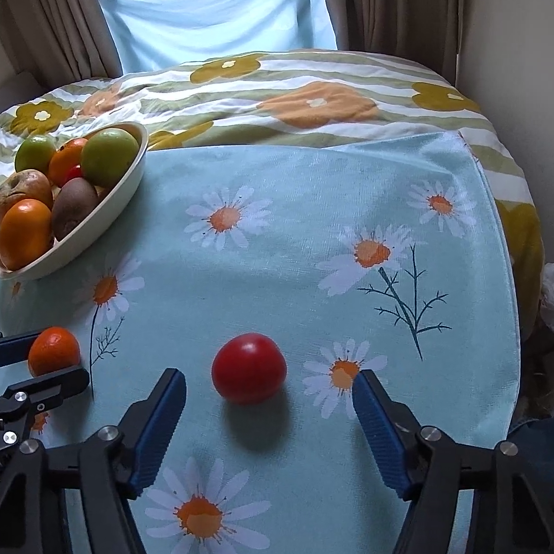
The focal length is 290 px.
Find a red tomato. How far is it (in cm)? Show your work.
Location: (249, 367)
Endpoints: (232, 339), (263, 401)
Apparent size = √((263 − 232)² + (401 − 339)²) = 69 px
Actual size ≈ 3.0 cm
Depth = focal length × actual size ÷ apparent size = 290 × 3.0 ÷ 69 = 12.6 cm
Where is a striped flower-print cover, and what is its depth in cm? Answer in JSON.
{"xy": [313, 93], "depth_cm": 60.1}
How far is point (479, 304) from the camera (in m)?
0.132
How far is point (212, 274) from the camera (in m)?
0.173
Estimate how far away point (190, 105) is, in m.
0.684
